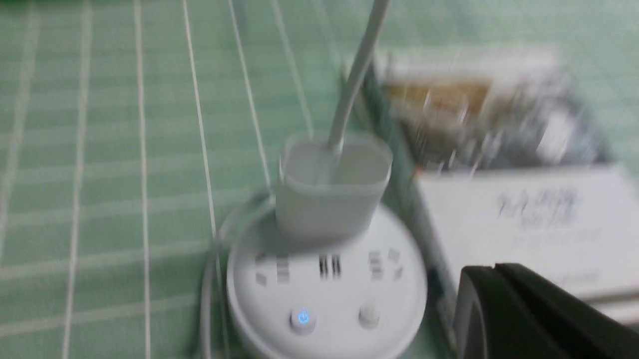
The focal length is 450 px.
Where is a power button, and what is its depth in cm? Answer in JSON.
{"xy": [302, 317], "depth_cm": 29.2}
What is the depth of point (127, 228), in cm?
35.5
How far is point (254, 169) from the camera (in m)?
0.404
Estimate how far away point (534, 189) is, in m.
0.386
